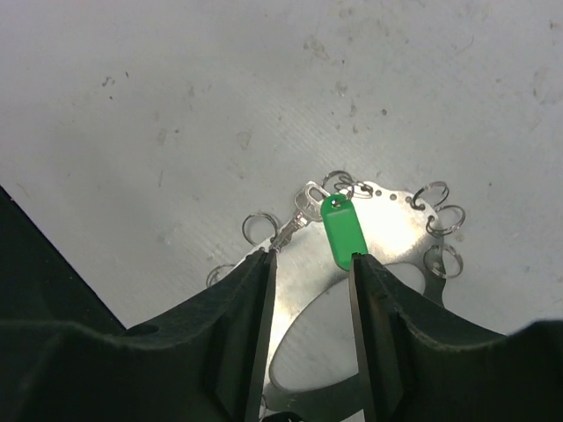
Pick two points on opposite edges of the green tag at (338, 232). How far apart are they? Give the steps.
Real size ~ 2.2 cm
Edges: (327, 236), (360, 226)
Size in pixels = sqrt((360 - 327)**2 + (236 - 226)**2) = 34 px
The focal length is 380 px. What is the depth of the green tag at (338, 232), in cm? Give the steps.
Depth = focal length * real size / size in pixels = 380 * 2.2 / 34 = 24.6 cm
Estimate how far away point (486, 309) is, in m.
0.231
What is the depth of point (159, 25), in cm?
27.7
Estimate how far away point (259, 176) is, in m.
0.256
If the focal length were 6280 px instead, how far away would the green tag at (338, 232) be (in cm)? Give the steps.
Depth = focal length * real size / size in pixels = 6280 * 2.2 / 34 = 406.4 cm
